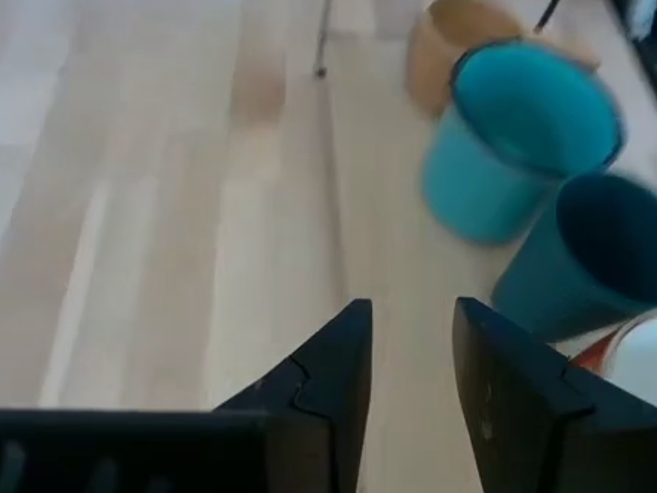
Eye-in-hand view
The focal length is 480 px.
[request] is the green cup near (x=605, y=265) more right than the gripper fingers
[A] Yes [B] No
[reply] A
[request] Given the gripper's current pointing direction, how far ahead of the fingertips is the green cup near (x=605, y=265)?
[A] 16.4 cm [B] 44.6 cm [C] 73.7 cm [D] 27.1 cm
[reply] A
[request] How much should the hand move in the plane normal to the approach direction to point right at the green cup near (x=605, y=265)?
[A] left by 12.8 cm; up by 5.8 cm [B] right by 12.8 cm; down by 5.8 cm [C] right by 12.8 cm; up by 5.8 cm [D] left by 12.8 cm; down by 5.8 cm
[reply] B
